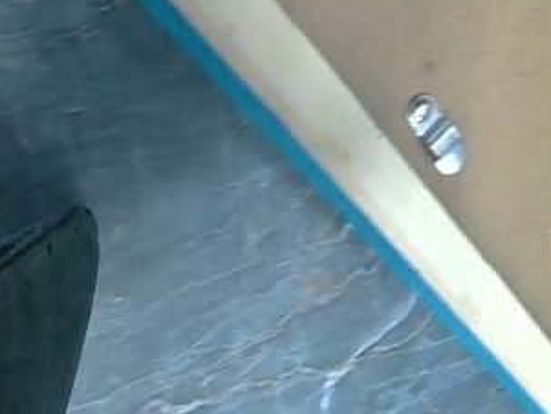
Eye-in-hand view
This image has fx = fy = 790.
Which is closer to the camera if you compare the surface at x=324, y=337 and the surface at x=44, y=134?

the surface at x=44, y=134

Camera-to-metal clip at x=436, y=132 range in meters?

0.194 m

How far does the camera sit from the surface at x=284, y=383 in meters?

0.196 m

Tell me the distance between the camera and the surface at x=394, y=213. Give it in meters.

0.195 m

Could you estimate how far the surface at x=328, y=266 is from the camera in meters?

0.192 m

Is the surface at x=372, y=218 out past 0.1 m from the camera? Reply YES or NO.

YES

